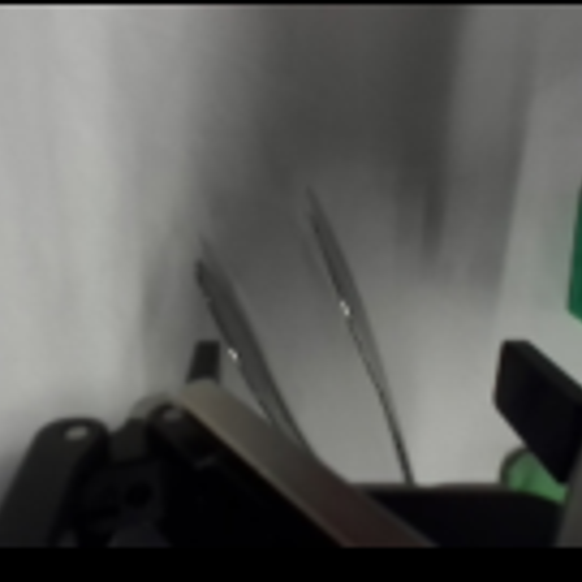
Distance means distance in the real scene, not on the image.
The spot at pixel (200,394) and the spot at pixel (532,420) sit about 8.4cm from each other.
The scene depth at the spot at pixel (105,390) is 25.2cm.
In the depth comparison of the spot at pixel (381,312) and the spot at pixel (532,420), the closer one is the spot at pixel (532,420).
The camera is separated from the spot at pixel (200,394) by 10.7cm.
From the spot at pixel (385,66) to the spot at pixel (463,196) it is 6.4cm.
